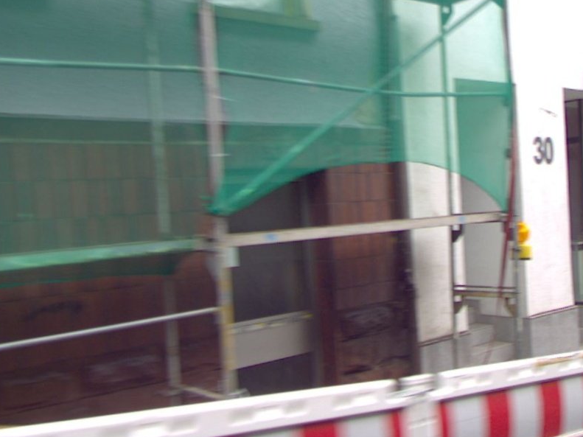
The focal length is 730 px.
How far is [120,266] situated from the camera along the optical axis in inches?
179

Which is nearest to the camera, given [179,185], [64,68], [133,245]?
[133,245]

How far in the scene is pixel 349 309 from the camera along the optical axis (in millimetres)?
6458

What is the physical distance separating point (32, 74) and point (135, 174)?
0.89 meters

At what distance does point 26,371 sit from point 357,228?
2474 mm

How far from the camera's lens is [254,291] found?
7891 mm

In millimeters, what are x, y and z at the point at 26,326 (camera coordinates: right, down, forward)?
(-1700, 677, 4759)

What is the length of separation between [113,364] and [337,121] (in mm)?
2352

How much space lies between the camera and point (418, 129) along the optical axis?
7.04m

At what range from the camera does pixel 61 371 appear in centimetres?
483

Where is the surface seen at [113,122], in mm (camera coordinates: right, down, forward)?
(-1170, -606, 4941)

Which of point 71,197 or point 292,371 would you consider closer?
point 71,197

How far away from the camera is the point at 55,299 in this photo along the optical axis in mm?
4878

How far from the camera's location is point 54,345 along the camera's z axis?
15.9 feet

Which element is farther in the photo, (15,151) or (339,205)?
(339,205)

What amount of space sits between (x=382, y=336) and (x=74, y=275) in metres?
3.19

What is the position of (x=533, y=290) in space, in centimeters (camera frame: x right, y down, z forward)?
(277, 79, 821)

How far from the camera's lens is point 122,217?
16.6 feet

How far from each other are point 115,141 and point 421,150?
10.4 ft

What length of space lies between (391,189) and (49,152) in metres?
3.26

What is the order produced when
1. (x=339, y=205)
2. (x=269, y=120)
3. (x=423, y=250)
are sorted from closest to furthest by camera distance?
(x=269, y=120) → (x=339, y=205) → (x=423, y=250)

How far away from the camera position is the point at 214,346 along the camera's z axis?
5.58m

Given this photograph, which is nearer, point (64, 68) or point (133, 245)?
point (133, 245)
